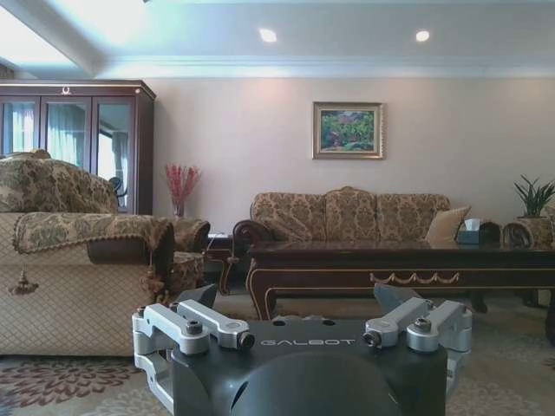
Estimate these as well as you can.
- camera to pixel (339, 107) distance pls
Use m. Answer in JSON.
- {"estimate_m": 3.759}
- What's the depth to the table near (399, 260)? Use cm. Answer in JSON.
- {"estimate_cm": 167.8}
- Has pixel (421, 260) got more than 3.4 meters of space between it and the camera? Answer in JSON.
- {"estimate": false}
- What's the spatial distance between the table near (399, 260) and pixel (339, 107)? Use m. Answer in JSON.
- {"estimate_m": 2.507}
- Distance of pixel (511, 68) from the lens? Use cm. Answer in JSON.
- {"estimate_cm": 378.8}
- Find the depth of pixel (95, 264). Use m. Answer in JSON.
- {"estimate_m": 1.393}
